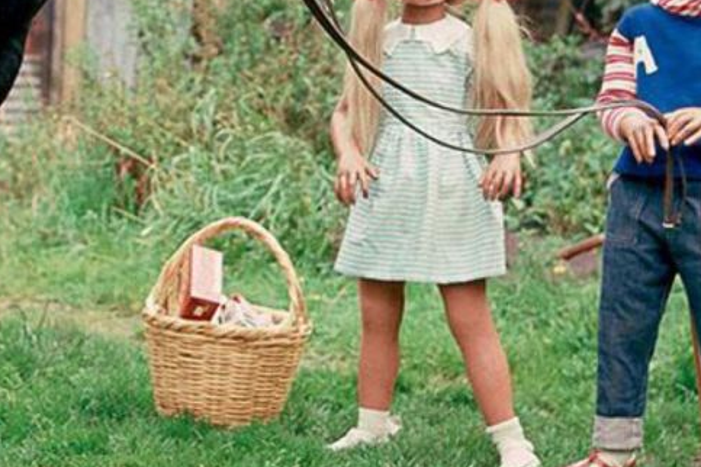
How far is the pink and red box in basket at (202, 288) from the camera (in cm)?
555.9
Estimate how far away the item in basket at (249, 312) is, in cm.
553.5
